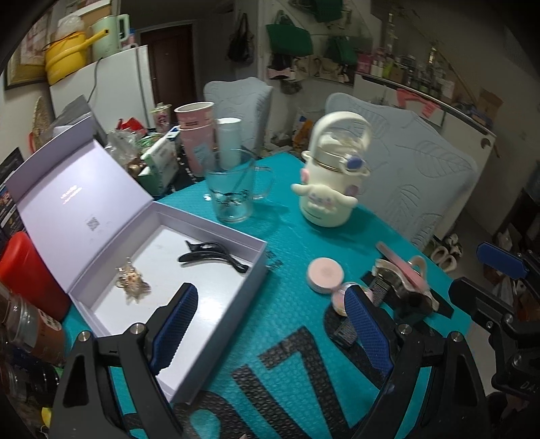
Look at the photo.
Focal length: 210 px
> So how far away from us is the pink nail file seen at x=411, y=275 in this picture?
That's 0.236 m.
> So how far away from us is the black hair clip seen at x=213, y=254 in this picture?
That's 0.298 m.
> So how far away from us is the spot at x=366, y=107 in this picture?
That's 0.456 m.
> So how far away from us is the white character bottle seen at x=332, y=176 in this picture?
That's 0.281 m.
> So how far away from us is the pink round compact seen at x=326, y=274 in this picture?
That's 0.271 m.
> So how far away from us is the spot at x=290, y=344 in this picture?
That's 0.222 m.
